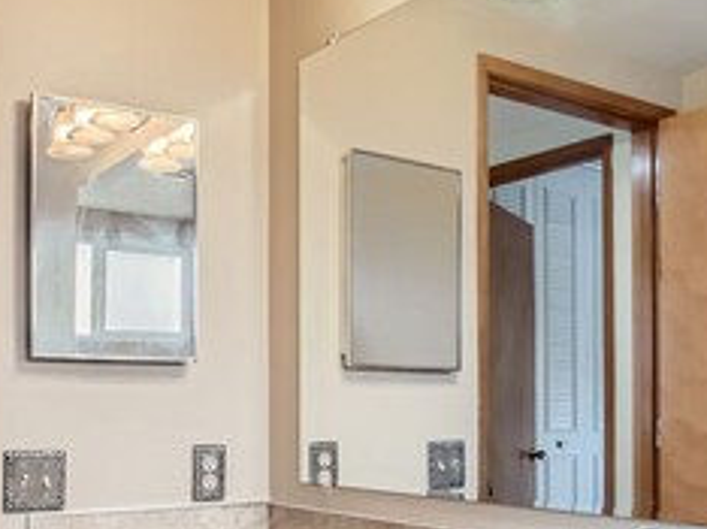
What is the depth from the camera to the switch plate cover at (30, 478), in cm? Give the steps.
Opposite edges: (2, 482), (67, 482)
True span across the line of sight: about 13.1 cm
Span in pixels = 67 - 2 = 65 px
Focal length: about 940 px
Depth = focal length * true span / span in pixels = 940 * 13.1 / 65 = 189.4 cm
